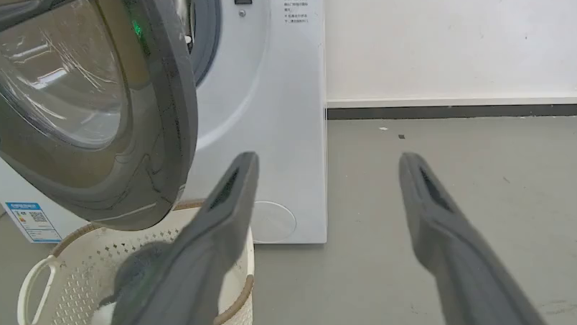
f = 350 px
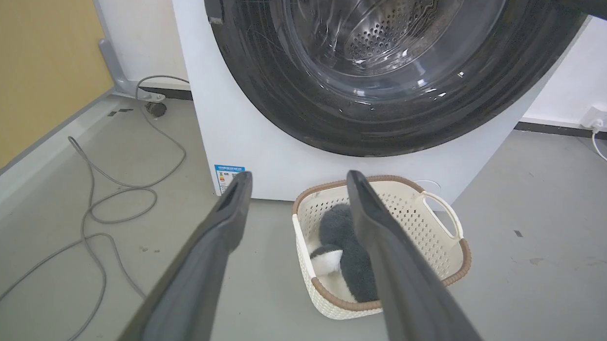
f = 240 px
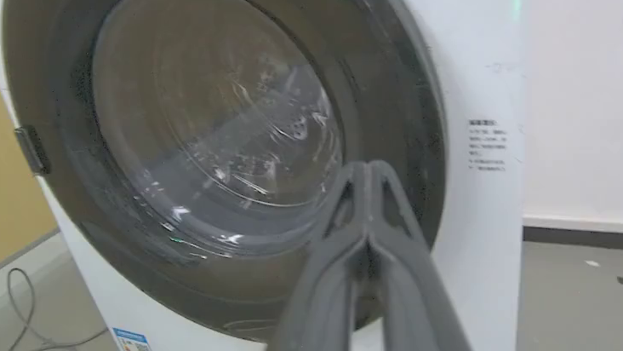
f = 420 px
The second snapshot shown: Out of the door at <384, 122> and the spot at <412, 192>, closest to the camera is the door at <384, 122>.
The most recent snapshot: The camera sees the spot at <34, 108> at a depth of 488 mm.
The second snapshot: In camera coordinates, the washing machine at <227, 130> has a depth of 466 mm.
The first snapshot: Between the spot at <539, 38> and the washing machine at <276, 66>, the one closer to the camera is the washing machine at <276, 66>.
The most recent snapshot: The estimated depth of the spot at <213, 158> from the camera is 516 mm.
